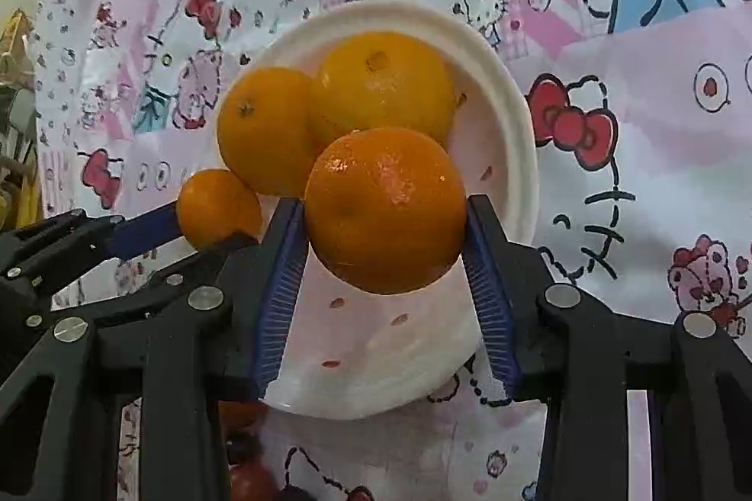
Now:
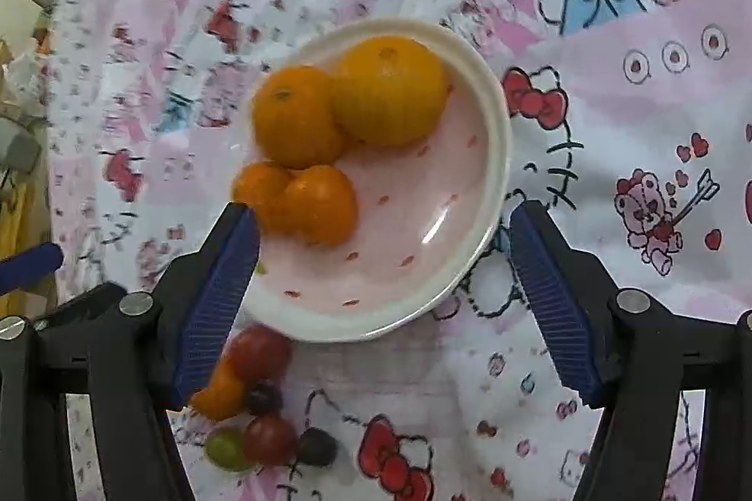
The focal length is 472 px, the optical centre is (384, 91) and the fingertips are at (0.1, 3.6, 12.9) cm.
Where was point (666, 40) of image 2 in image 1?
[750, 51]
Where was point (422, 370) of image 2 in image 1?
[413, 451]
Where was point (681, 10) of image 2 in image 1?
out of view
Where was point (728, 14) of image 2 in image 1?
out of view
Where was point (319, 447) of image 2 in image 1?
out of view
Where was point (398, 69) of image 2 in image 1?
[389, 77]
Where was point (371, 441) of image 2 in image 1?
out of view
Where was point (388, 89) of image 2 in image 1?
[374, 105]
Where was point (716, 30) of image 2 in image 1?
out of view
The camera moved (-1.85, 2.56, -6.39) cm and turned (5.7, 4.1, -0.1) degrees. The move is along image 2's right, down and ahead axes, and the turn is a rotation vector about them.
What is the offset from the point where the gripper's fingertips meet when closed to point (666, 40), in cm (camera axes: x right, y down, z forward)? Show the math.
Match in image 1: (750, 51)
Lens distortion: large, but it has little effect on this depth
Without the rotation = (750, 51) rotated by (-5.7, -4.1, 0.1) degrees = (698, 99)
Shift in y = 99 - 40 = 59 px
Pixels from centre = 99 - 91 = 8 px
Depth = (focal length · move down - pixels from centre · move ahead) / shift = (472 · 2.56 - 8 · (-6.39)) / 59 = (1208.32 - (-51.12)) / 59 = 1259.44 / 59 = 21.3 cm
Right of the camera ≈ 14.7 cm
Down from the camera ≈ -2.7 cm
From the fingertips = (right, down, depth) - fingertips = (14.7, -2.7, 21.3) - (0.1, 3.6, 12.9) = (14.6, -6.3, 8.4) cm
Would the fingertips close on that exact spot? no
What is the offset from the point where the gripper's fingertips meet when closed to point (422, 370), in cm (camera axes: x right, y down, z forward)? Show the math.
Match in image 1: (413, 451)
Lens distortion: too large to triangulate
Depth ≈ 19.8 cm
Right of the camera ≈ 1.9 cm
Down from the camera ≈ 13.5 cm
From the fingertips = (right, down, depth) - fingertips = (1.9, 13.5, 19.8) - (0.1, 3.6, 12.9) = (1.8, 9.9, 6.9) cm
Would the fingertips close on that exact spot? no
